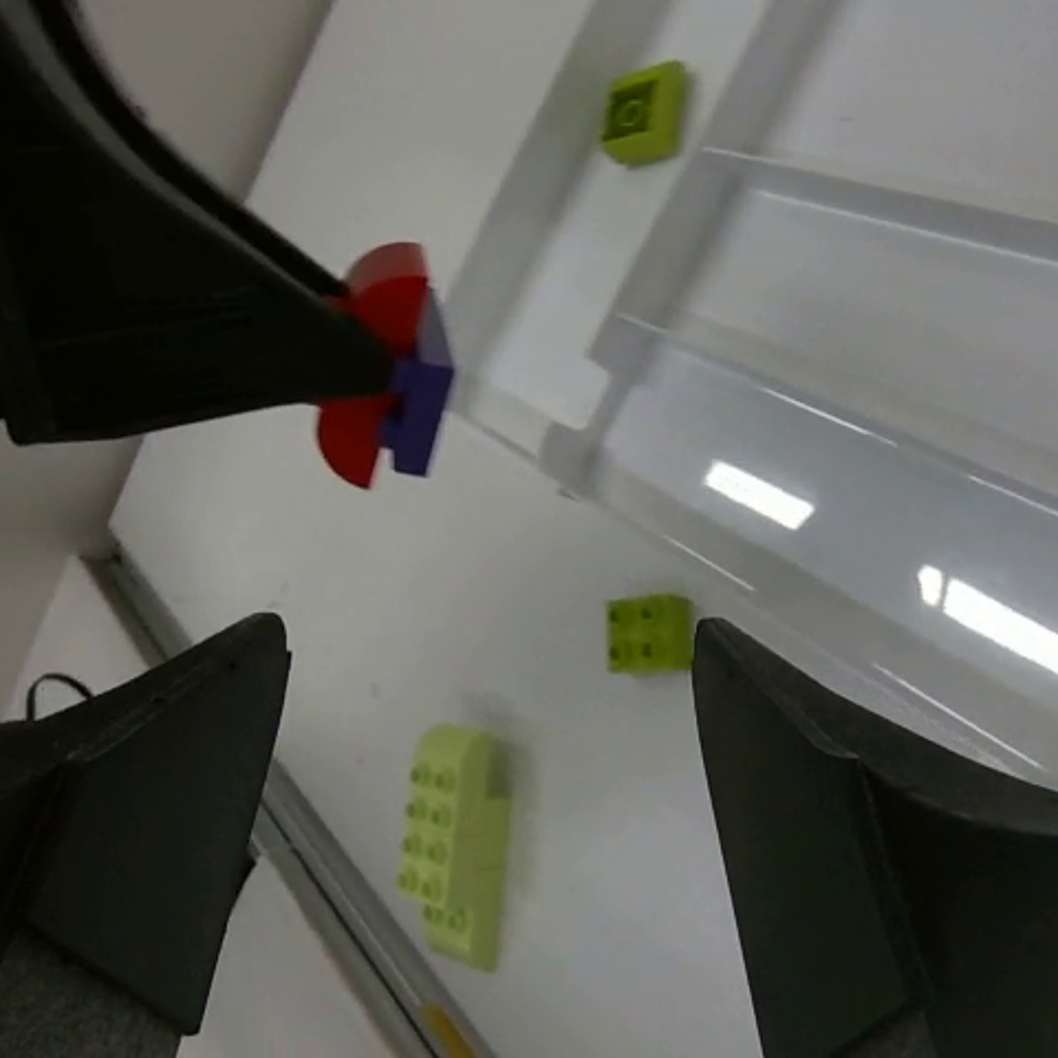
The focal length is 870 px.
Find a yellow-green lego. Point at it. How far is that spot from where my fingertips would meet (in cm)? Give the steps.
Where the fingertips would meet: pixel (485, 634), depth ≈ 14.9 cm
Yellow-green lego: pixel (644, 115), depth ≈ 41.8 cm
Forward = object depth - fingertip depth = 41.8 - 14.9 = 26.9 cm
Right of the fingertips ≈ 6.6 cm
Down from the fingertips ≈ -21.7 cm
Distance = √(forward² + right² + down²) = √(26.9² + 6.6² + (-21.7)²) = 35.2 cm
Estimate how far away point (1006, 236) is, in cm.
31.4
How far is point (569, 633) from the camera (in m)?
0.412
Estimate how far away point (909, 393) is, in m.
0.326
